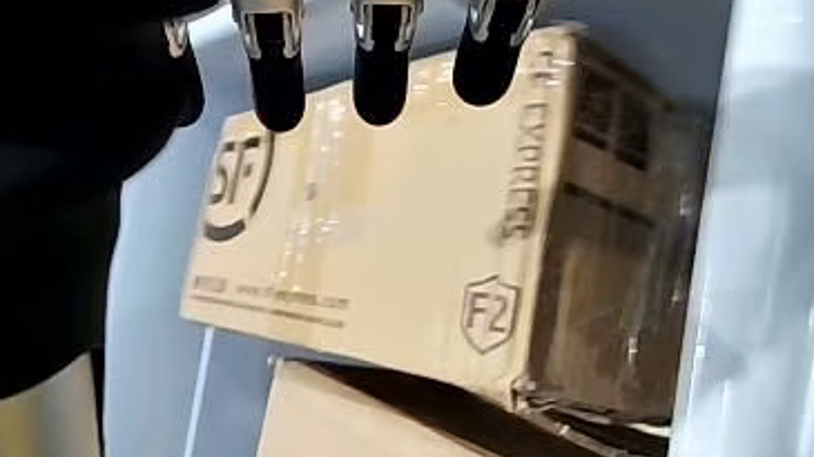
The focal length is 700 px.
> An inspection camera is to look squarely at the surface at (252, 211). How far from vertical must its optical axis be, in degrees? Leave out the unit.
6
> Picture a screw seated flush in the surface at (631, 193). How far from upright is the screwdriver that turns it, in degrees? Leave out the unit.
88
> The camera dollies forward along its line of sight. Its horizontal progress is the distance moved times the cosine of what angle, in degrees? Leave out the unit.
43
